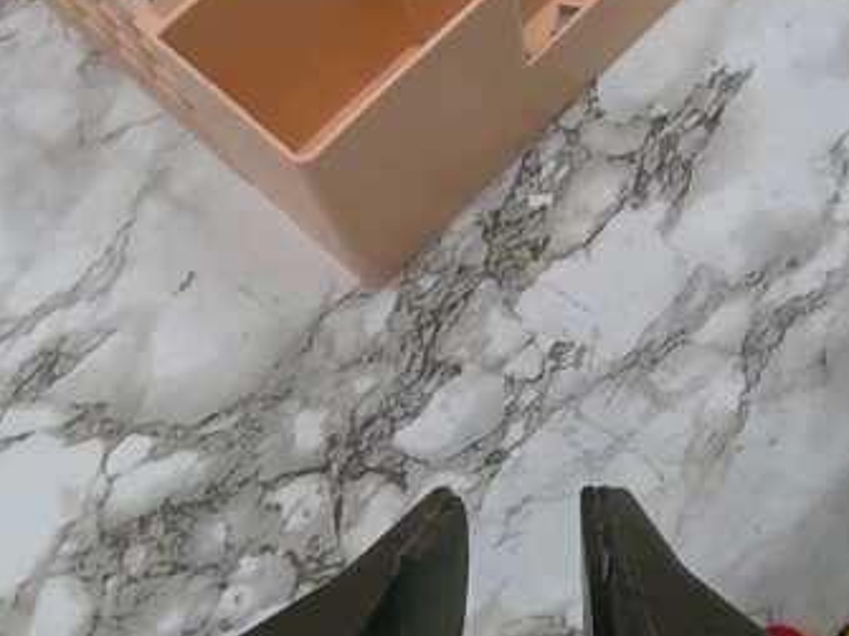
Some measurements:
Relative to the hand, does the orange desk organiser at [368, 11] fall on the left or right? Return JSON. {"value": "left"}
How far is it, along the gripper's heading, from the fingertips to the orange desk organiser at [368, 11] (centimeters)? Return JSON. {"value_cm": 22.9}
